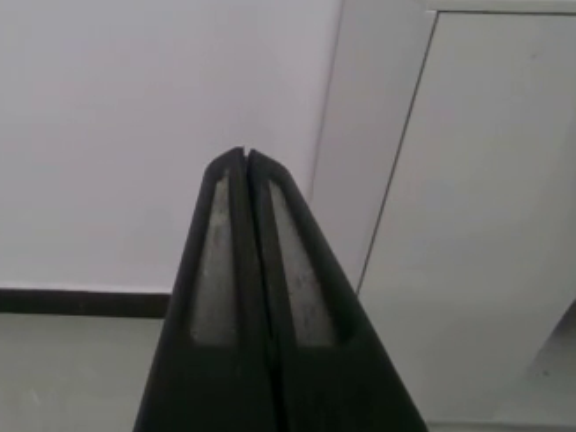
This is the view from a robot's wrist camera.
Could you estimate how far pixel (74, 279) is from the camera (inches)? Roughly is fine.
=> 41in
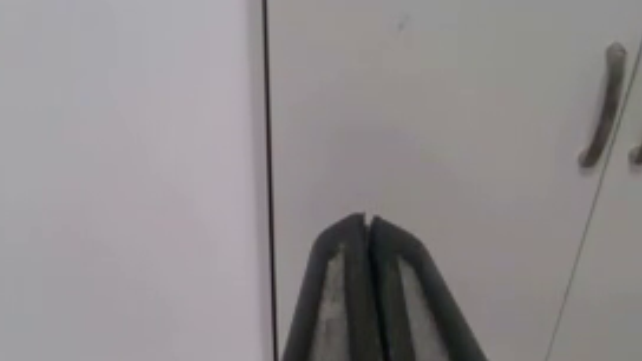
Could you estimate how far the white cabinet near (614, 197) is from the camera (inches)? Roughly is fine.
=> 24in
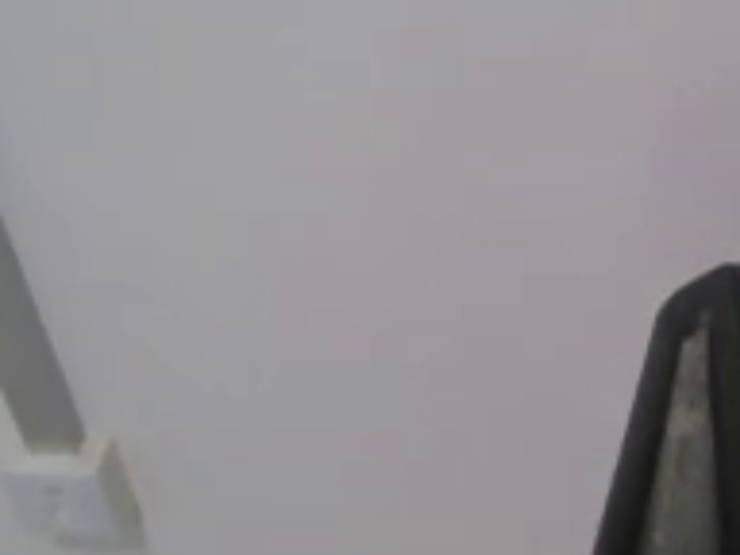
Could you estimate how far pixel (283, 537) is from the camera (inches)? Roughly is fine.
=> 38in
